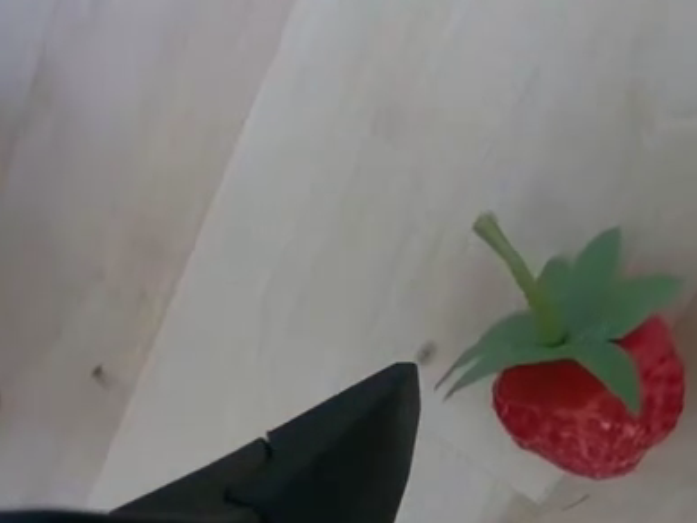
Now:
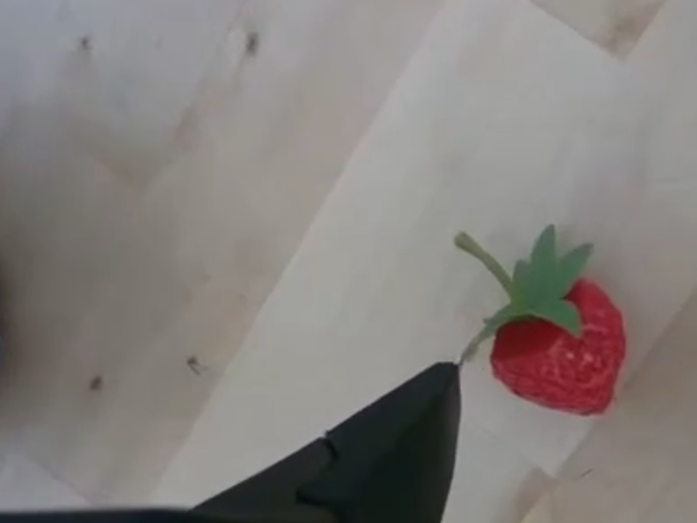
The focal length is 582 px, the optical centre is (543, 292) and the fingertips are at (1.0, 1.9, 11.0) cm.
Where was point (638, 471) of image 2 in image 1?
[649, 497]
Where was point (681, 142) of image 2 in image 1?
[694, 58]
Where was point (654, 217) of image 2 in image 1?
[662, 168]
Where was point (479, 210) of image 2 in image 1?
[427, 169]
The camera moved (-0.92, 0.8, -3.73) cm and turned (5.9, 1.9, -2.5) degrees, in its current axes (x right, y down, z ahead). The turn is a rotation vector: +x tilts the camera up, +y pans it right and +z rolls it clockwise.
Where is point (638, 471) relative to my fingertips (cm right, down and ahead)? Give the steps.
Match in image 1: (649, 497)
Lens distortion: small
With the camera's turn undone = (649, 497) rotated by (-5.9, -1.9, 2.5) degrees = (623, 570)
Disparity in y = 570 - 471 = 99 px
Pixels from centre = 570 - 292 = 278 px
Depth = (focal length * move down - pixels from centre * move ahead) / disparity = (582 * 0.8 - 278 * (-3.73)) / 99 = (465.6 - (-1036.94)) / 99 = 1502.54 / 99 = 15.2 cm
Right of the camera = (x - centre x) * depth / focal length = (638 - 543) * 15.2 / 582 = 2.5 cm
Down from the camera = (y - centre y) * depth / focal length = (471 - 292) * 15.2 / 582 = 4.7 cm
Offset = (right, down, depth) - fingertips = (2.5, 4.7, 15.2) - (1.0, 1.9, 11.0) = (1.5, 2.8, 4.2) cm
Between the fingers? no
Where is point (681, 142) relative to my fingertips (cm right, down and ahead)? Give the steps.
Match in image 1: (694, 58)
Lens distortion: small
With the camera's turn undone = (694, 58) rotated by (-5.9, -1.9, 2.5) degrees = (677, 133)
Disparity in y = 133 - 142 = -9 px, too small to triangulate
Depth ≈ 14.1 cm
Right of the camera = (x - centre x) * depth / focal length = (681 - 543) * 14.1 / 582 = 3.3 cm
Down from the camera = (y - centre y) * depth / focal length = (142 - 292) * 14.1 / 582 = -3.6 cm
Offset = (right, down, depth) - fingertips = (3.3, -3.6, 14.1) - (1.0, 1.9, 11.0) = (2.3, -5.5, 3.1) cm
Between the fingers? no
